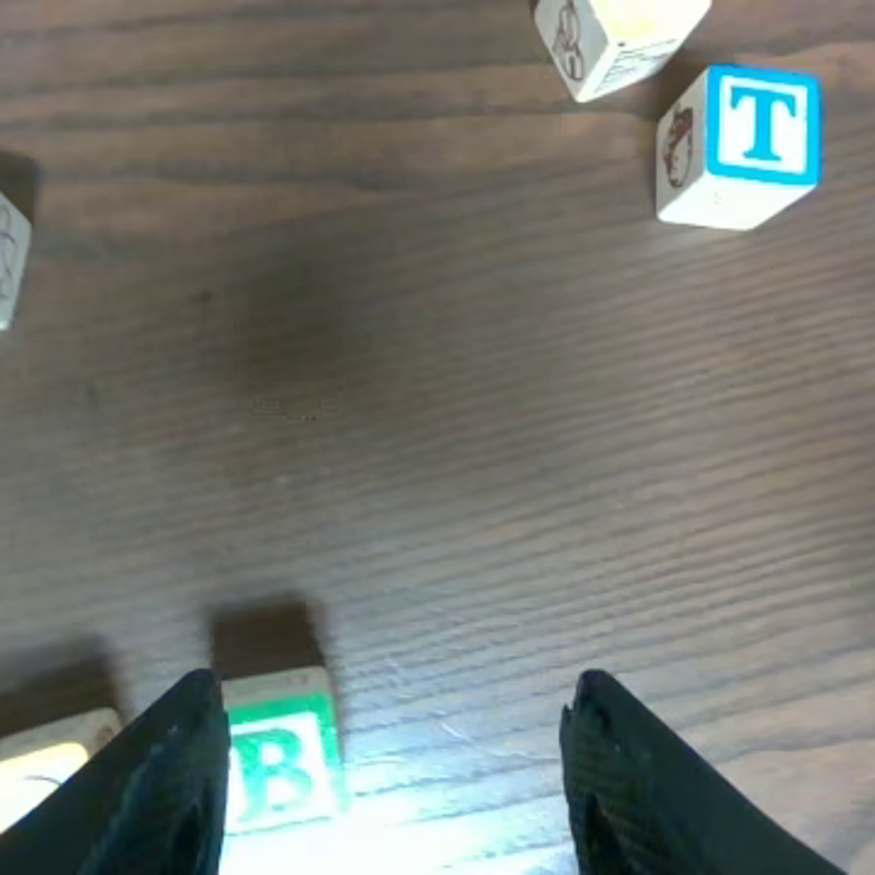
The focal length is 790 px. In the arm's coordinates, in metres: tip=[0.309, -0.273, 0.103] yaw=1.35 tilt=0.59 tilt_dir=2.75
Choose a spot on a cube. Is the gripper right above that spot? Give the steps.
Cube: at (737, 134)
Spot straight below the gripper: (335, 622)
Offset right in the picture ≈ 0.095 m
Offset up in the picture ≈ 0.123 m
Picture right, in the arm's axes = (cos(yaw), sin(yaw)) = (cos(1.35), sin(1.35)) = (0.219, 0.976)
Picture up, in the arm's axes = (-sin(yaw), cos(yaw)) = (-0.976, 0.219)
Move = offset right · picture right + offset up · picture up = 0.095 · (0.219, 0.976) + 0.123 · (-0.976, 0.219) = (-0.099, 0.120) m
New position = tip + move = (0.309, -0.273) + (-0.099, 0.120) = (0.210, -0.153) m
Length of the move = √((-0.099)² + 0.120²) = 0.156 m
Lined up (within 0.02 m)? 0.156 ≥ 0.02, so no
